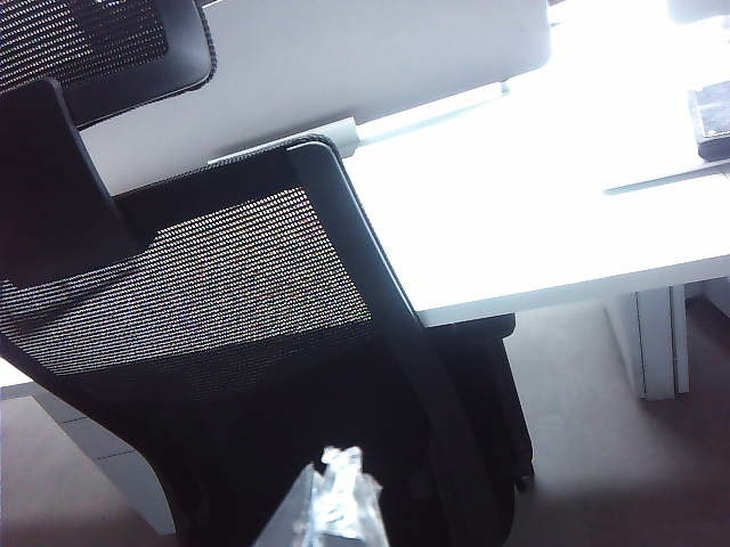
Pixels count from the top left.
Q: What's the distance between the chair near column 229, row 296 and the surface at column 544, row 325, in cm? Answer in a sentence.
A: The straight-line distance between the chair near column 229, row 296 and the surface at column 544, row 325 is 127.9 centimetres.
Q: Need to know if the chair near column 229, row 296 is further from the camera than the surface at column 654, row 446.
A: No.
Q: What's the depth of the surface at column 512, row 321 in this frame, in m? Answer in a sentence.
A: The depth of the surface at column 512, row 321 is 0.671 metres.
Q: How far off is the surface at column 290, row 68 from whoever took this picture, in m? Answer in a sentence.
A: The range from the camera to the surface at column 290, row 68 is 1.120 metres.
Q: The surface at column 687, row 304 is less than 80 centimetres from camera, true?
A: No.
